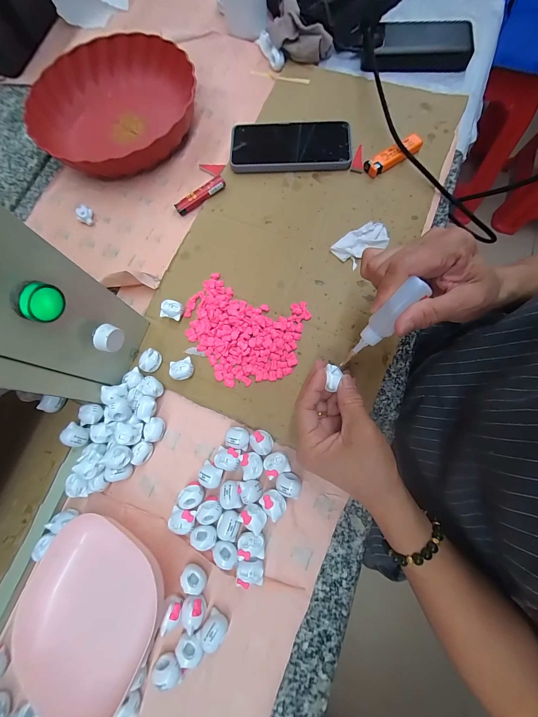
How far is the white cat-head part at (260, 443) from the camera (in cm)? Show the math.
Opposite edges: (261, 430), (261, 456)
Real span ~ 2.7 cm
Apparent span = 456 - 430 = 26 px
Focal length ~ 280 px
Distance = focal length * real span / apparent span = 280 * 2.7 / 26 = 29.1 cm
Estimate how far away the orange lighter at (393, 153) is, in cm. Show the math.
Opposite edges: (365, 172), (421, 138)
Real span ~ 8.7 cm
Apparent span = sqrt((421 - 365)**2 + (172 - 138)**2) = 66 px
Distance = focal length * real span / apparent span = 280 * 8.7 / 66 = 36.9 cm
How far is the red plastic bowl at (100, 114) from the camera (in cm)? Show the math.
Opposite edges: (25, 104), (194, 104)
Real span ~ 24.6 cm
Apparent span = 194 - 25 = 169 px
Distance = focal length * real span / apparent span = 280 * 24.6 / 169 = 40.8 cm
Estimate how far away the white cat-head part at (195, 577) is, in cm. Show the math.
Opposite edges: (193, 563), (193, 595)
Real span ~ 3.0 cm
Apparent span = 595 - 563 = 32 px
Distance = focal length * real span / apparent span = 280 * 3.0 / 32 = 26.2 cm
